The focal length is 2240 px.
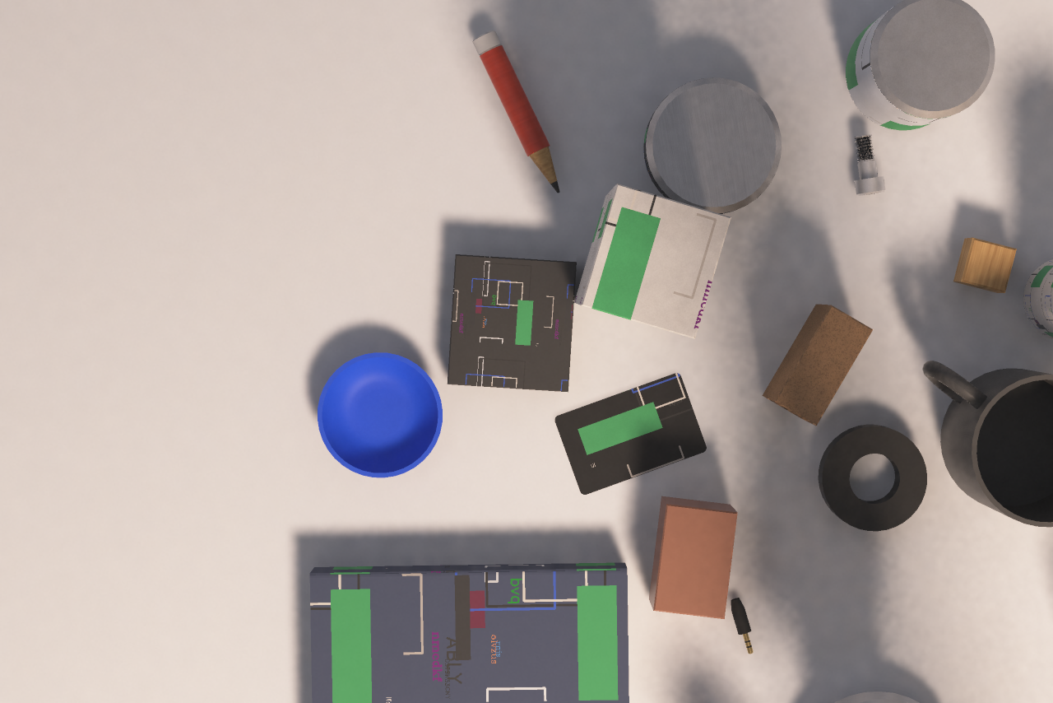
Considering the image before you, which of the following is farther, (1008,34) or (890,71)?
(1008,34)

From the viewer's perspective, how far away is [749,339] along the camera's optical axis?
4.700 feet

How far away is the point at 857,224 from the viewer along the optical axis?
1430 mm

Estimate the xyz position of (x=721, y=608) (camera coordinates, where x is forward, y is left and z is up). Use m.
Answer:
(1.385, -0.120, -0.159)

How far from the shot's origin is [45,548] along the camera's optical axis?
1.437 m

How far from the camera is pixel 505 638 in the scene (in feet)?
4.619

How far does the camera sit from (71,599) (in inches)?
56.60

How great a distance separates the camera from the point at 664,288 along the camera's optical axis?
4.094ft

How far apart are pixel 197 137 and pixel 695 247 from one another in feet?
1.191

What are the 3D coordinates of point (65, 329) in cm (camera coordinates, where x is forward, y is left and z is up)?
(143.2, 29.5, 1.4)

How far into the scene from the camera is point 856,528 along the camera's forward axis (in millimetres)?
1417

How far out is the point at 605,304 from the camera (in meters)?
1.248

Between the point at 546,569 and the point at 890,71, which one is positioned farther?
the point at 546,569

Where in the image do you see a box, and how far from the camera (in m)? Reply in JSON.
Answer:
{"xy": [652, 260], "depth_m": 1.247}

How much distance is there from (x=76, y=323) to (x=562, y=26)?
14.35 inches

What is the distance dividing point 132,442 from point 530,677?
0.970ft

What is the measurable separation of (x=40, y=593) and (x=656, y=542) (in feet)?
1.303
